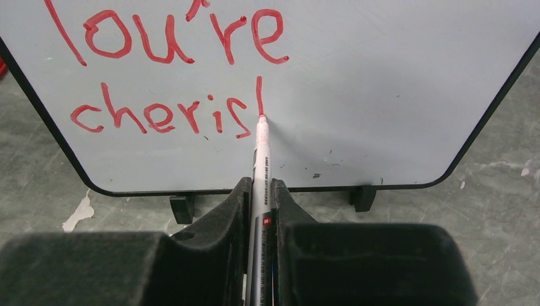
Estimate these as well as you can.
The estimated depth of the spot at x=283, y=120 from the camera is 18.7 centimetres.
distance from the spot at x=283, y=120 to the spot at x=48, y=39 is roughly 13.7 centimetres
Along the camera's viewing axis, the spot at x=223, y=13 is 13.9 centimetres out.
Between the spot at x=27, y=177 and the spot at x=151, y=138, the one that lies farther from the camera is the spot at x=27, y=177.
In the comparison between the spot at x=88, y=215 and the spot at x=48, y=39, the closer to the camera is the spot at x=48, y=39.
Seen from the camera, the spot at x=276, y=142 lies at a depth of 20.0 centimetres.
